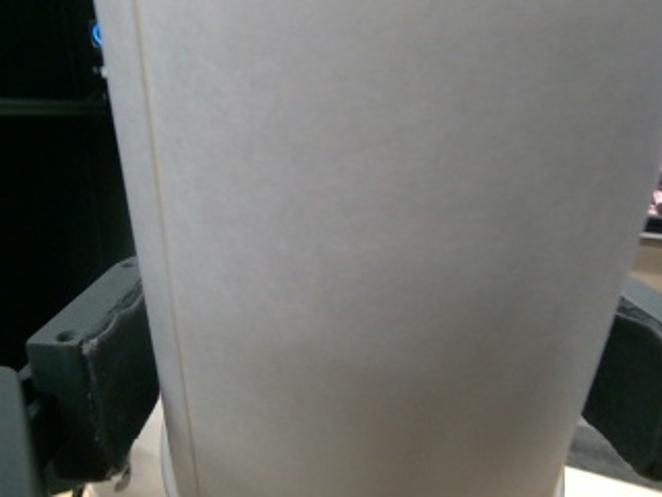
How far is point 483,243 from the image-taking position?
0.143 feet

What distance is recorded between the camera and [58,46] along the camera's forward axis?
120.3 cm

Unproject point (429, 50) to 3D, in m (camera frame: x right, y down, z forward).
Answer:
(0.008, -0.016, 0.037)

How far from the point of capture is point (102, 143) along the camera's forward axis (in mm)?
1362

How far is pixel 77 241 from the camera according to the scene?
1.33 metres

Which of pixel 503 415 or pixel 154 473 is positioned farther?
pixel 154 473

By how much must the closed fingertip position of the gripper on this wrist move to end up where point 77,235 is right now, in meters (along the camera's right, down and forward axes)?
(-0.768, -0.047, 1.215)

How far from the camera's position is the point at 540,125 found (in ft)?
0.13

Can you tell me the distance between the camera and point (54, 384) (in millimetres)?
59

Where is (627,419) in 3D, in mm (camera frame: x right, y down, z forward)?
(49, 28, 74)

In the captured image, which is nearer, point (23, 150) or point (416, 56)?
point (416, 56)

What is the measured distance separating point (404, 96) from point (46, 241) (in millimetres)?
1445

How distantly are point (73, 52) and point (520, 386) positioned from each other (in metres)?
1.52

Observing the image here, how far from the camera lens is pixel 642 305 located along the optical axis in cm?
7.3

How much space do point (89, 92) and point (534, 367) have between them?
1.52 meters

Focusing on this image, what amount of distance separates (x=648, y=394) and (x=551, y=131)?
0.05 metres

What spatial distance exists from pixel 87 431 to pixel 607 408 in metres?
0.08

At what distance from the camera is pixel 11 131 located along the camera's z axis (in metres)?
1.10

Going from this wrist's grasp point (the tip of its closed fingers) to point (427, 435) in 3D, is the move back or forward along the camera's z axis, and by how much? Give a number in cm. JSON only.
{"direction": "back", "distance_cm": 5.8}

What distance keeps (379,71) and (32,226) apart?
55.79 inches

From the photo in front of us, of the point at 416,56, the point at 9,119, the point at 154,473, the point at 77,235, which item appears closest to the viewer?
the point at 416,56

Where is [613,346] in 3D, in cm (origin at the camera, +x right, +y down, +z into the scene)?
(4.8, 1.7, 7.7)

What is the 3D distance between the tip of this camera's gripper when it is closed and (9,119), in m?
1.32

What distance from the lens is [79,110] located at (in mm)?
1257

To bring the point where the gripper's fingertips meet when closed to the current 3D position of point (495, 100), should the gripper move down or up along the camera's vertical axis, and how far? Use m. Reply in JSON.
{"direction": "up", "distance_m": 0.019}

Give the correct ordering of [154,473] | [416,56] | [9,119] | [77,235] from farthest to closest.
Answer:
[77,235]
[9,119]
[154,473]
[416,56]

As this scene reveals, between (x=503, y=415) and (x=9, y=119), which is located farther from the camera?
(x=9, y=119)
